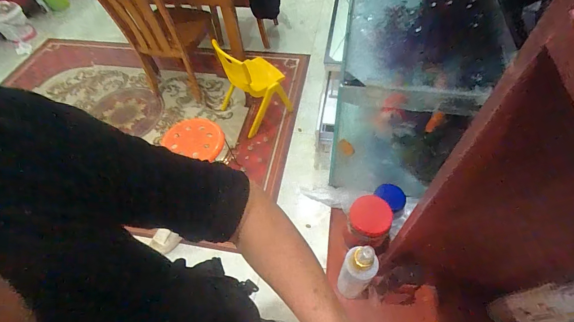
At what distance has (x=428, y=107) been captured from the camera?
1.406ft

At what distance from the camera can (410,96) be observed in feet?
1.381

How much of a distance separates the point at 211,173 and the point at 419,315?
0.445 metres

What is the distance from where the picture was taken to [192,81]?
1833mm

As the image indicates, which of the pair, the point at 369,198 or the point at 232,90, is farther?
the point at 232,90

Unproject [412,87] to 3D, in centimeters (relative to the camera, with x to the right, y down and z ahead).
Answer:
(17.4, -10.2, 41.1)

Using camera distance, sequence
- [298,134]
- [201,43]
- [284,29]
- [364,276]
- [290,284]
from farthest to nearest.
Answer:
[284,29] → [201,43] → [298,134] → [364,276] → [290,284]

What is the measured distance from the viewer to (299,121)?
1.722 meters

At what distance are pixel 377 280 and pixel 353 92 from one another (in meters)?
0.340

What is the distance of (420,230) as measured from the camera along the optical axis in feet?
1.668

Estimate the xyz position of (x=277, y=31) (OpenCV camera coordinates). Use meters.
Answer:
(-0.071, -0.998, 2.272)

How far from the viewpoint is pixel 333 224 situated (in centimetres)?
61.7

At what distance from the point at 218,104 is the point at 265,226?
63.12 inches

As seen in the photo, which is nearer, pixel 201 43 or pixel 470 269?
pixel 470 269

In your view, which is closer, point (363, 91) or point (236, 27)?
point (363, 91)

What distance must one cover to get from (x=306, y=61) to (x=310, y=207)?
103.5 cm

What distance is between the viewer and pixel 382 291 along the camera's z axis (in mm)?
534

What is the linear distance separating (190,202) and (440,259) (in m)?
0.426

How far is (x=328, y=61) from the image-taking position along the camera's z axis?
1.470 meters

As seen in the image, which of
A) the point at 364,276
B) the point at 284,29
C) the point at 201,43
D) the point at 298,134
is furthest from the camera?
the point at 284,29

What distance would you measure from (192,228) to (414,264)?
38.7cm

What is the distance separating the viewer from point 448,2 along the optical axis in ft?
1.727

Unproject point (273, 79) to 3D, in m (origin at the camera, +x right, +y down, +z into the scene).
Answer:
(-0.072, -0.444, 1.614)
